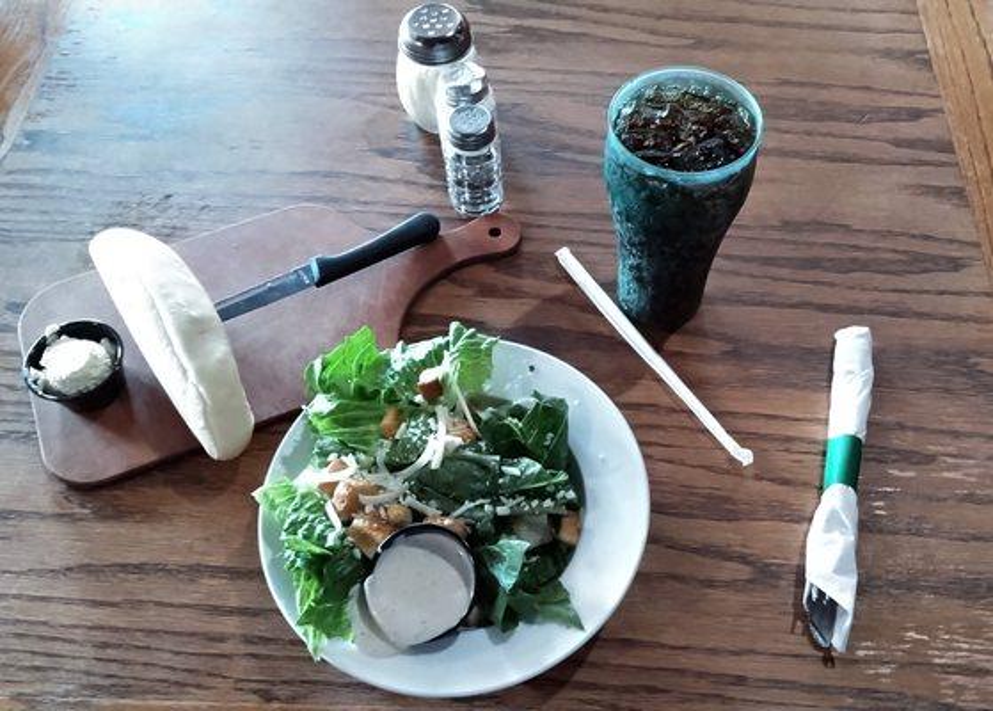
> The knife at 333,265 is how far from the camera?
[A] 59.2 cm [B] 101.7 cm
B
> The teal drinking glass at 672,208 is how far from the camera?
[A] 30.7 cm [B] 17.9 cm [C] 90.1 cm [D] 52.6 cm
C
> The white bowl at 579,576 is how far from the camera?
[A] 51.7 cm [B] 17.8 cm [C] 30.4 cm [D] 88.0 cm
D
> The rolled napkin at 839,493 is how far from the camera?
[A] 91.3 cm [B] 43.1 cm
A
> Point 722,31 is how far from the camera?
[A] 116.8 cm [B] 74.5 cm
A
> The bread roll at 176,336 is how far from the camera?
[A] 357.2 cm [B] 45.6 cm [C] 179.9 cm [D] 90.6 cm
D
